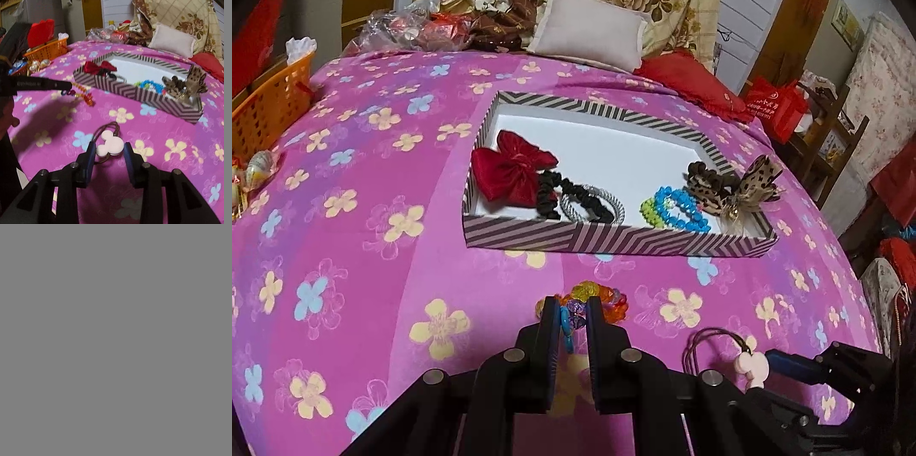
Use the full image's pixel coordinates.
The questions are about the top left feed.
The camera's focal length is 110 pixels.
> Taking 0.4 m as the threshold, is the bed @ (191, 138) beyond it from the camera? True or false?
False
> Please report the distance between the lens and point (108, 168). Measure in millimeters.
129
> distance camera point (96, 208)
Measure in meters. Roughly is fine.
0.09
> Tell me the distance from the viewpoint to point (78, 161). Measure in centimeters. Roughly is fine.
8
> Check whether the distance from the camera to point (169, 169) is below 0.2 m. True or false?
True
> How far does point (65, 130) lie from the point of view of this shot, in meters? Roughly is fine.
0.18
